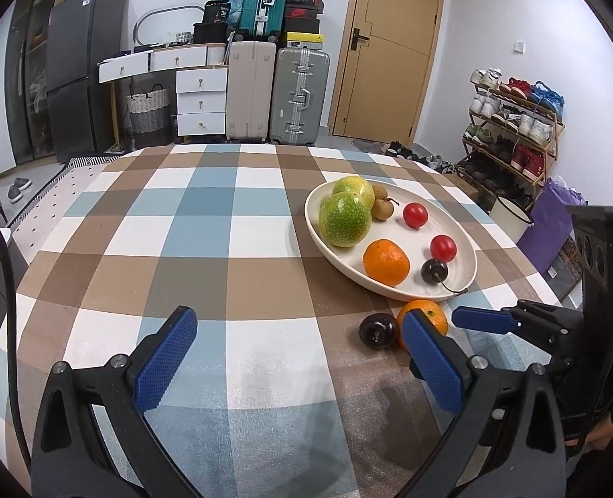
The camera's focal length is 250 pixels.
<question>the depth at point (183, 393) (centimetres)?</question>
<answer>11.7 cm from the camera.</answer>
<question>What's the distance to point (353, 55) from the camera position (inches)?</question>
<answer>That's 61.2 in.</answer>
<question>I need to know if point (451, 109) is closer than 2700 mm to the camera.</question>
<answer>yes</answer>
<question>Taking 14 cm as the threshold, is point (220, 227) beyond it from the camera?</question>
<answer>yes</answer>
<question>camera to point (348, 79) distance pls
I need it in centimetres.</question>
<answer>The camera is 170.5 cm from point (348, 79).</answer>
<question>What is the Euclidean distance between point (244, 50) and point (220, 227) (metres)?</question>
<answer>1.476 m</answer>
